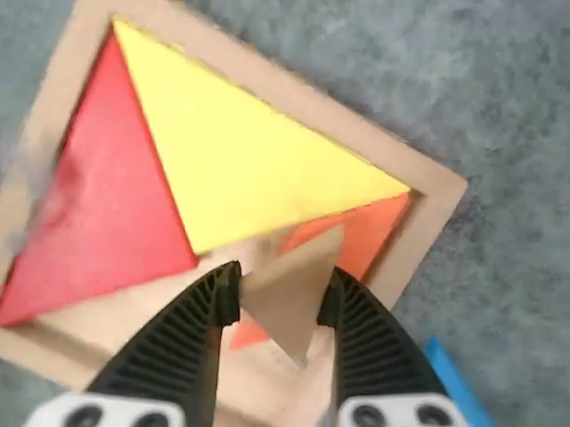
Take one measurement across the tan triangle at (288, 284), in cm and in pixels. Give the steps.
Real size: about 2.1 cm
Opposite edges: (251, 273), (323, 295)
Apparent size = sqrt((323 - 251)^2 + (295 - 273)^2) = 75 px
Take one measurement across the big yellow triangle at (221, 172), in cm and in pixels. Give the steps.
Real size: about 4.5 cm
Opposite edges: (186, 232), (263, 103)
Apparent size = sqrt((263 - 186)^2 + (232 - 103)^2) = 150 px
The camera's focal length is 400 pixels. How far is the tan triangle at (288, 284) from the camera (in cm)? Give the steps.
Distance = focal length * real size / apparent size = 400 * 2.1 / 75 = 11.2 cm
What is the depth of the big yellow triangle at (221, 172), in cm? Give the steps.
Distance = focal length * real size / apparent size = 400 * 4.5 / 150 = 12.0 cm
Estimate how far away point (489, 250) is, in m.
0.133
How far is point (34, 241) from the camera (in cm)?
12.1
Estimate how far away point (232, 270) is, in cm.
11.4
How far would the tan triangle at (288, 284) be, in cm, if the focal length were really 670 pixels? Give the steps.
Distance = focal length * real size / apparent size = 670 * 2.1 / 75 = 18.8 cm
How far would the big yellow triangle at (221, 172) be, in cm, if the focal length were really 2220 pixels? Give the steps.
Distance = focal length * real size / apparent size = 2220 * 4.5 / 150 = 66.6 cm
